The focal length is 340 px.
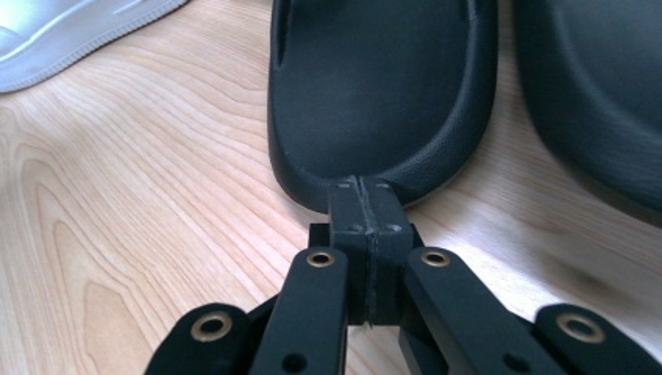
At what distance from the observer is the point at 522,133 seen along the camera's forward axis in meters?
0.126

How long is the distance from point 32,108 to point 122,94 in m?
0.110

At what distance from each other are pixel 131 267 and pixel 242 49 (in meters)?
0.149

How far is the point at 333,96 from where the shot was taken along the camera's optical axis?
0.455 ft

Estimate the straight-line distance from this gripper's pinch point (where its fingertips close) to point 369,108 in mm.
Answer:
38

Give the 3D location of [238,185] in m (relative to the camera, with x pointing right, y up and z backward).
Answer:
(-0.043, 0.001, -0.160)

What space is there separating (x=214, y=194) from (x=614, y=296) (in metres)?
0.152

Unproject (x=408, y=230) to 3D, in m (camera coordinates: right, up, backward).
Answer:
(0.017, -0.010, -0.076)

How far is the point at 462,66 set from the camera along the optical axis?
101 millimetres

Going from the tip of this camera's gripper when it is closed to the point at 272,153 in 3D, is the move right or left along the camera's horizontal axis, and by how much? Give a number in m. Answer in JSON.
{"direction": "left", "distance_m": 0.032}

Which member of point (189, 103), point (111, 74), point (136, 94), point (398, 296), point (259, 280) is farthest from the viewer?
point (111, 74)

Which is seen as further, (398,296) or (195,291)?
(195,291)

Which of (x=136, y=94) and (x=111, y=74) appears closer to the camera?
(x=136, y=94)

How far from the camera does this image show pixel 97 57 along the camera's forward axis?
0.298 meters

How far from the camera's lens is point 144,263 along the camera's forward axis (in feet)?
0.506

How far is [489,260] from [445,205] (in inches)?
0.88

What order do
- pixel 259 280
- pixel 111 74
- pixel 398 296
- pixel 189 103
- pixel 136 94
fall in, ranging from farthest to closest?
pixel 111 74
pixel 136 94
pixel 189 103
pixel 259 280
pixel 398 296

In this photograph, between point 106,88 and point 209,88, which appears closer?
point 209,88

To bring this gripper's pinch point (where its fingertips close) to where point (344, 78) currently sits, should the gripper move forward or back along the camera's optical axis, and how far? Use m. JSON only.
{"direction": "forward", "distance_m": 0.030}

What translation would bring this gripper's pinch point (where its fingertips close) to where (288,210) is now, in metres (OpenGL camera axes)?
(-0.027, -0.003, -0.031)

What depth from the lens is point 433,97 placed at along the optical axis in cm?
10.7

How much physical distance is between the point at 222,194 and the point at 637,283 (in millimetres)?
153

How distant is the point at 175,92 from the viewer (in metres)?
0.222

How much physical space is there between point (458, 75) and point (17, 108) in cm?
37.0

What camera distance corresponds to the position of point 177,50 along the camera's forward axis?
253 mm

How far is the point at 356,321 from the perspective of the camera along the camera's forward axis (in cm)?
8.1

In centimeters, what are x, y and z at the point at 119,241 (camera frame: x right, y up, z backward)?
(-10.5, -2.7, -16.7)
